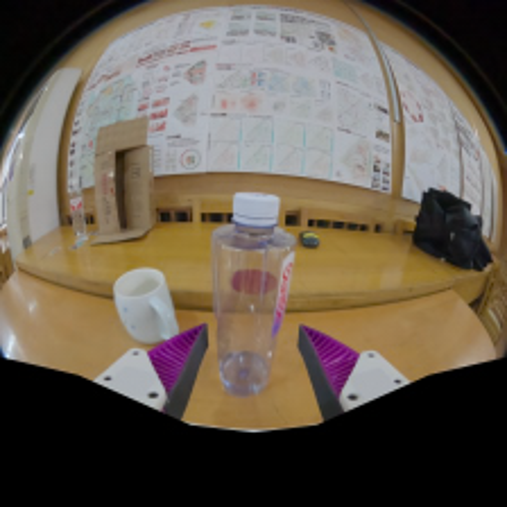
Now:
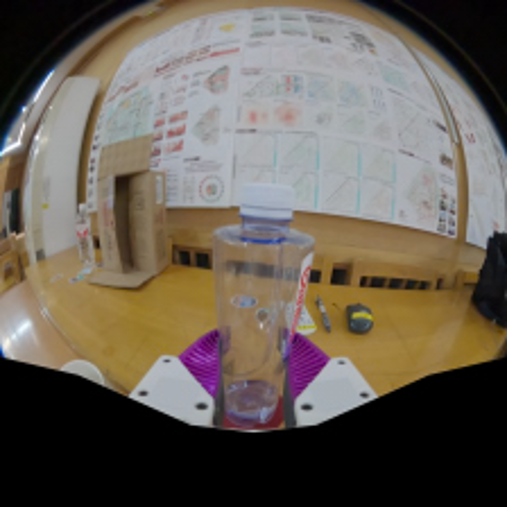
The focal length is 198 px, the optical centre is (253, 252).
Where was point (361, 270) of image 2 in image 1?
[307, 215]
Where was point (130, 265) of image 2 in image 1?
[123, 226]
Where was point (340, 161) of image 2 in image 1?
[289, 137]
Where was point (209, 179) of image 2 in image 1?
[188, 152]
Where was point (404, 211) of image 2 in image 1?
[340, 172]
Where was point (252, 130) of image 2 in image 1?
[223, 114]
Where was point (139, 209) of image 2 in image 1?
[135, 177]
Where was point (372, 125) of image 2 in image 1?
[317, 110]
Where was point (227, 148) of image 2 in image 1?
[203, 127]
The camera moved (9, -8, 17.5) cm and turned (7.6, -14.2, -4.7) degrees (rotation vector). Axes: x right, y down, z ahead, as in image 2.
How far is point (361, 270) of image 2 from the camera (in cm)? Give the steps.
In image 1: (307, 215)
Lens distortion: too large to triangulate
Depth ≈ 52.7 cm
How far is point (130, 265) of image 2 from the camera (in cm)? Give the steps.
In image 1: (123, 226)
Lens distortion: too large to triangulate
Depth ≈ 54.2 cm
